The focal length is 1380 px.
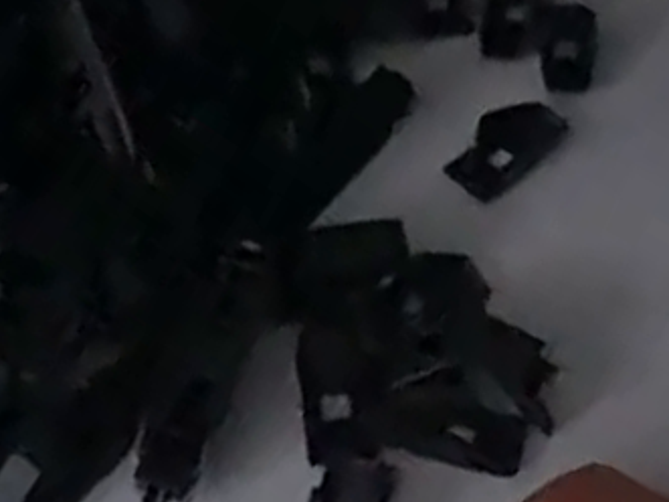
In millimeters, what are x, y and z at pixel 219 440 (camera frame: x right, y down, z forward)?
(-30, 50, 373)

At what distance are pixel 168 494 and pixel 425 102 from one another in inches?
5.99

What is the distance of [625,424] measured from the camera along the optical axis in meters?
0.375

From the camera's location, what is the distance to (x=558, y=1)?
1.514ft

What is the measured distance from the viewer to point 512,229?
41.1 cm

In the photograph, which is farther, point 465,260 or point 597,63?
point 597,63

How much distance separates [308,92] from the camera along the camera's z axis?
43.3cm

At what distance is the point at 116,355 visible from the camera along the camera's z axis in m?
0.372

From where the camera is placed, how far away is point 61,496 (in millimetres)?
365

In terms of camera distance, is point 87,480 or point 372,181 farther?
point 372,181

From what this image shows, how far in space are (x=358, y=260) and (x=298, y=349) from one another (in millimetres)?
31

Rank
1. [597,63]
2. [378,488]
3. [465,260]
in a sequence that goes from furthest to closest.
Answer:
1. [597,63]
2. [465,260]
3. [378,488]

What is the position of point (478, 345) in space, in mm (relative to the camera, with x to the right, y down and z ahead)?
(40, 26, 382)

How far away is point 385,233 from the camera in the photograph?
1.309ft

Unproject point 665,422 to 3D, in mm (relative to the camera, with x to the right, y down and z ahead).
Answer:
(92, 47, 375)

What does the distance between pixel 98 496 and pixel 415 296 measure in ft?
0.328

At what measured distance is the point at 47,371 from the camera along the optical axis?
1.207ft

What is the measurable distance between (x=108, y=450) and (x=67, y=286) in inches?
1.75

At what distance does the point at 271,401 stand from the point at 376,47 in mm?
131

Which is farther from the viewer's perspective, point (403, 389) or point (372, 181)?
point (372, 181)

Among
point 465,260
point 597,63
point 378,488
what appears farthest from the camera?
point 597,63

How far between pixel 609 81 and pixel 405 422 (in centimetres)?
14.1

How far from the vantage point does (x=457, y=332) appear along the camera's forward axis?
383 mm
